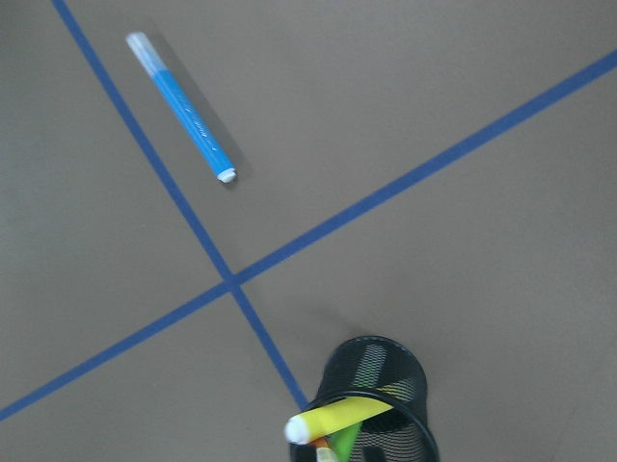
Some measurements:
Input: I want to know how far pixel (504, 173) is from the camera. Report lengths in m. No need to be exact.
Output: 0.35 meters
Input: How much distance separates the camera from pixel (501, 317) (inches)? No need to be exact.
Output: 14 inches
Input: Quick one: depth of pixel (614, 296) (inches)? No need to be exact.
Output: 13 inches
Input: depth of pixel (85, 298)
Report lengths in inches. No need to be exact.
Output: 18 inches
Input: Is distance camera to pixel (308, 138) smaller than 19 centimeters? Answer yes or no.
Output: no
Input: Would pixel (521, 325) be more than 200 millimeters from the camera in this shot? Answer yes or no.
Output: yes
